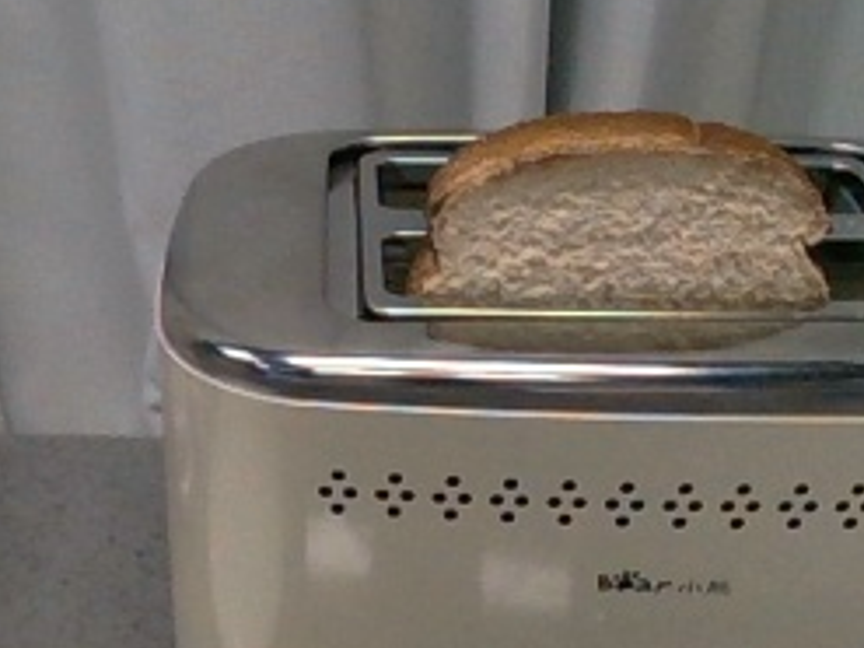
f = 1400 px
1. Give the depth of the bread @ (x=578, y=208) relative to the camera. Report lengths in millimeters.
About 330 millimeters.
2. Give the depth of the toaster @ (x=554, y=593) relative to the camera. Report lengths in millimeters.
About 345 millimeters.
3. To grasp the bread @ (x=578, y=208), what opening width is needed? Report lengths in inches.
About 1.8 inches.
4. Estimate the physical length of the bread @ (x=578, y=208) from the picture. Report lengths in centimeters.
About 9.3 centimeters.
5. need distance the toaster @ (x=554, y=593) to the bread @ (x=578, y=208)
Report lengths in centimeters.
About 9.5 centimeters.
